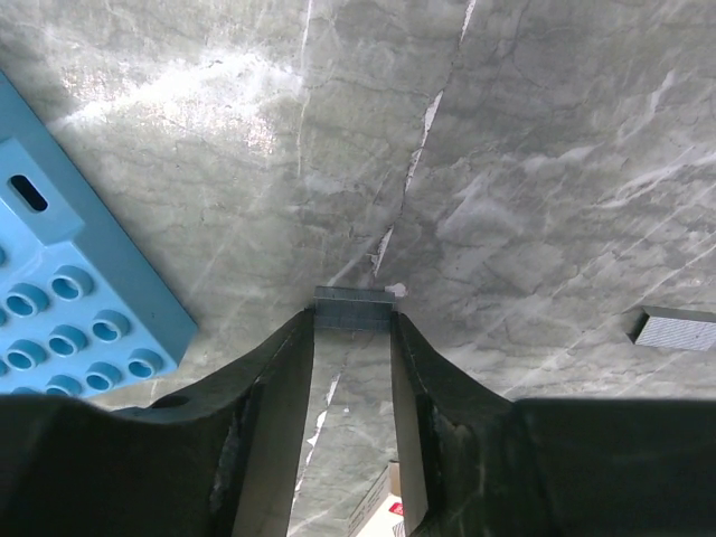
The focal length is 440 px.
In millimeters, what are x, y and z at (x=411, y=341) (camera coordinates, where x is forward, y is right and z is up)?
(111, 11, -19)

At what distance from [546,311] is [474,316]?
0.024 m

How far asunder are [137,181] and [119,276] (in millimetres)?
27

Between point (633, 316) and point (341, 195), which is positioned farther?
point (633, 316)

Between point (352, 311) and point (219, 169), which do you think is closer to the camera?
point (219, 169)

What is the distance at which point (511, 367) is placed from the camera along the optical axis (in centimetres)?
16.2

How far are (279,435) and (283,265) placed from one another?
58mm

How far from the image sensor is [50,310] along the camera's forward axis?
0.410ft

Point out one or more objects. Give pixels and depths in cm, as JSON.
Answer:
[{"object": "staple strip", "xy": [352, 310], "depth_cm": 14.6}]

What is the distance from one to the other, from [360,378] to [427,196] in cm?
7.6

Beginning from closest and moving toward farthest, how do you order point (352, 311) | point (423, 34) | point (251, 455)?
point (251, 455), point (423, 34), point (352, 311)

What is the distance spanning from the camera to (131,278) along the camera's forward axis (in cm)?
12.8

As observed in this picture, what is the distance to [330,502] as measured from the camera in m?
0.211

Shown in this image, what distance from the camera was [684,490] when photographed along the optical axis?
29mm

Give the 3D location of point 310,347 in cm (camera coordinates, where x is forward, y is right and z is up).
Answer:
(13.9, -1.8, -2.6)

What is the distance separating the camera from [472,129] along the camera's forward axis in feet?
0.378

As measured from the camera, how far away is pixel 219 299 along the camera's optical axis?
146mm

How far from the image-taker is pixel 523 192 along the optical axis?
0.409ft
